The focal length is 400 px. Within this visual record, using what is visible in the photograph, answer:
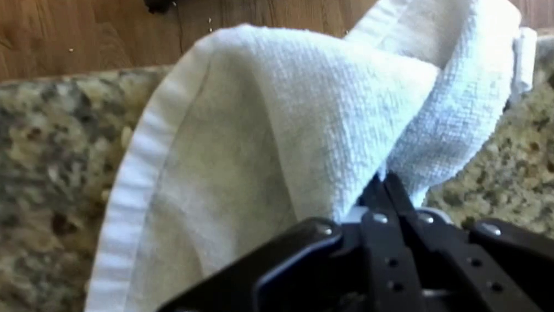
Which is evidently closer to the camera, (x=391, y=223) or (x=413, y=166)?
(x=391, y=223)

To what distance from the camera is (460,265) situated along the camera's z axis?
9.3 centimetres

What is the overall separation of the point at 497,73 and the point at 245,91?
0.094 m

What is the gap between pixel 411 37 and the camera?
15.3 cm

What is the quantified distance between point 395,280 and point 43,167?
0.465ft

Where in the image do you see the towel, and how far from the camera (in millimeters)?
[306,101], 141 millimeters

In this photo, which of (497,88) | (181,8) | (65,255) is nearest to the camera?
(497,88)

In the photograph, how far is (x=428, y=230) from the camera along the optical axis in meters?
0.118

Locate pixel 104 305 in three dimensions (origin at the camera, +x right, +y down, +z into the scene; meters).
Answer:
(-0.065, 0.057, 0.159)

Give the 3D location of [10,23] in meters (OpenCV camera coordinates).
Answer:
(-0.641, -0.318, 1.021)

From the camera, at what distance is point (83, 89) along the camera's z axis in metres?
0.162

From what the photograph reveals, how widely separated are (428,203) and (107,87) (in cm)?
14.3

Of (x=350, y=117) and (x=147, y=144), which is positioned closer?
(x=350, y=117)

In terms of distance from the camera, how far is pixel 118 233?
0.523 feet

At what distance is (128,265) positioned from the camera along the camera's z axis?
160 mm

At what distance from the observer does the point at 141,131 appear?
0.159m

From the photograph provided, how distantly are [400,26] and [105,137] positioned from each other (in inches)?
4.90

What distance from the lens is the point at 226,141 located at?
159 millimetres
